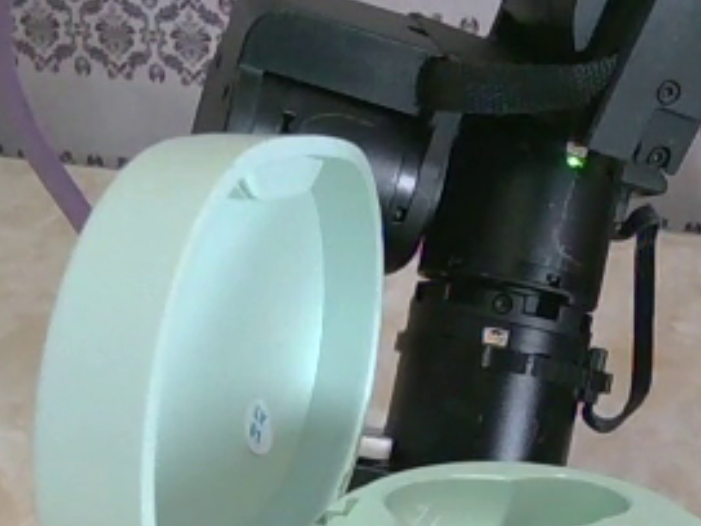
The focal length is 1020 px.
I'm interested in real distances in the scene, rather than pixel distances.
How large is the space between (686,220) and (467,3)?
0.735ft

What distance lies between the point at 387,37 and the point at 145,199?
205 millimetres

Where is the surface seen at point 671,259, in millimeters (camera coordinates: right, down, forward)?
(202, -3, 623)

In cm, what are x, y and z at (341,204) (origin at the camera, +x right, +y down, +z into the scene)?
(-0.1, -0.6, 10.5)

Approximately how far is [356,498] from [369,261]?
0.027 meters

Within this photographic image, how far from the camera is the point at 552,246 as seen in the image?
286 millimetres

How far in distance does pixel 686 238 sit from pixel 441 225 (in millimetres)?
401

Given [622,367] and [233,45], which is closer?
[233,45]

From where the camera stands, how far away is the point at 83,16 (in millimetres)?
806

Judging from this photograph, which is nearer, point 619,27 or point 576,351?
point 619,27

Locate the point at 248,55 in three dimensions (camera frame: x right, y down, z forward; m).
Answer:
(-0.024, -0.051, 0.263)

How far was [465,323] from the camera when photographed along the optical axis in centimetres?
28.9

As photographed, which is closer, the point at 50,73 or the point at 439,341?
the point at 439,341

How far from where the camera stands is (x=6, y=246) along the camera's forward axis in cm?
64.1

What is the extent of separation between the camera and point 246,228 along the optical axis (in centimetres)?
9.3

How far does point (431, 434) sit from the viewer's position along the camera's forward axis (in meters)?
0.288

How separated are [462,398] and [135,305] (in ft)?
0.745

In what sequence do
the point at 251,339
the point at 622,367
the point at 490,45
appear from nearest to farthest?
the point at 251,339, the point at 490,45, the point at 622,367

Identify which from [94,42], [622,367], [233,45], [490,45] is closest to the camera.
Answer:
[233,45]

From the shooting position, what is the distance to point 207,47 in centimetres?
78.9

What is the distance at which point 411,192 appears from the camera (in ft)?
0.899

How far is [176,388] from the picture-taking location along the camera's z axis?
85mm

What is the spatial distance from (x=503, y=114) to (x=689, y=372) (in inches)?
10.73
